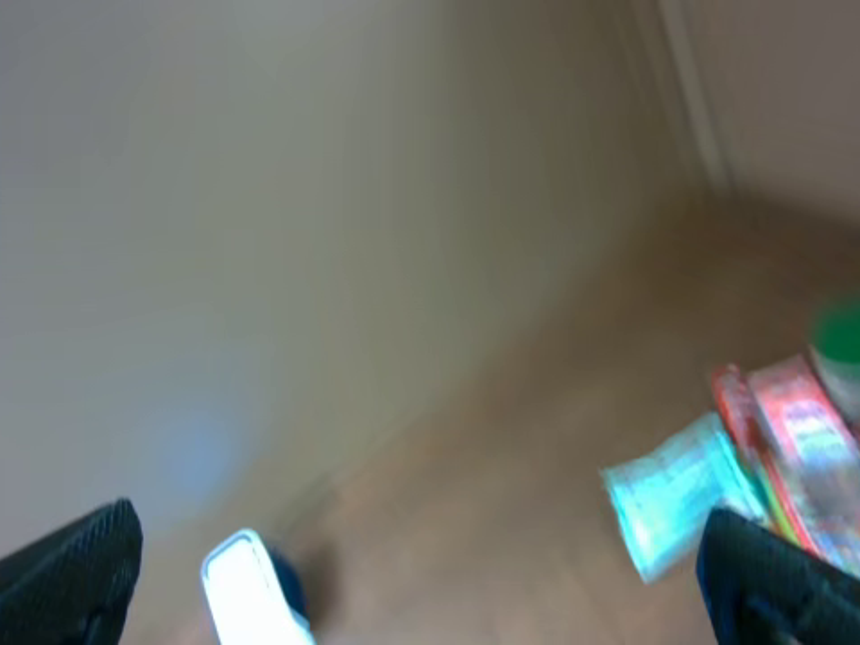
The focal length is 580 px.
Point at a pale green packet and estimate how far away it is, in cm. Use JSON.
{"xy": [678, 482], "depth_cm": 52.3}
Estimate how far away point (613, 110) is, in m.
0.710
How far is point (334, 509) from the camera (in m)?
0.762
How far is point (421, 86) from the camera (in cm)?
59.9
